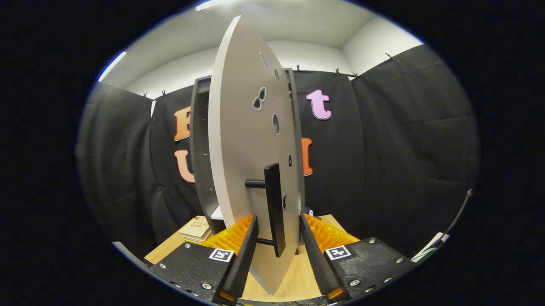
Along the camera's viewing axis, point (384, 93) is 60.1 centimetres out.
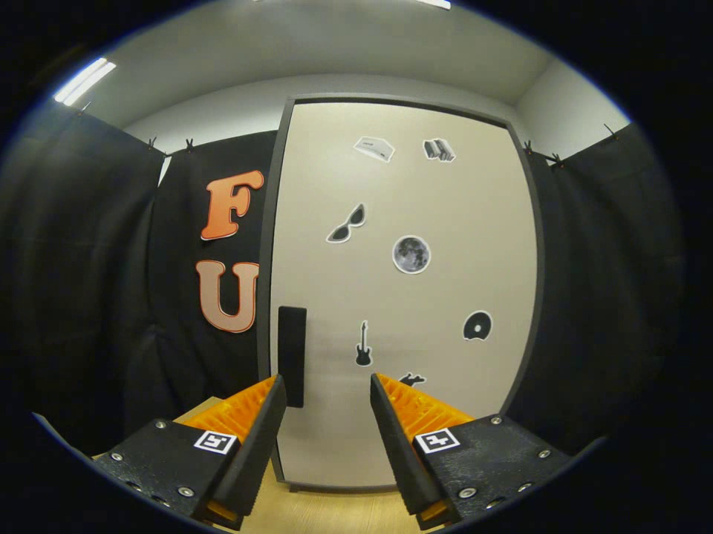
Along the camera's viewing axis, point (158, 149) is 71.7 centimetres out.
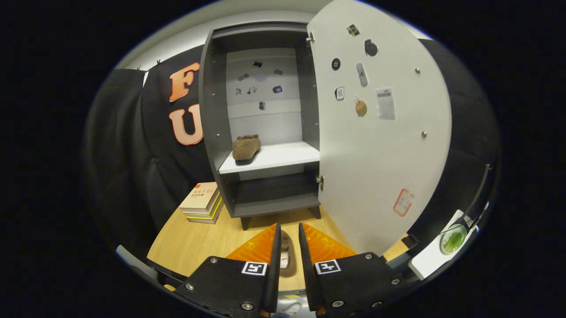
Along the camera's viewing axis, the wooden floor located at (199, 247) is 38.1 centimetres out.
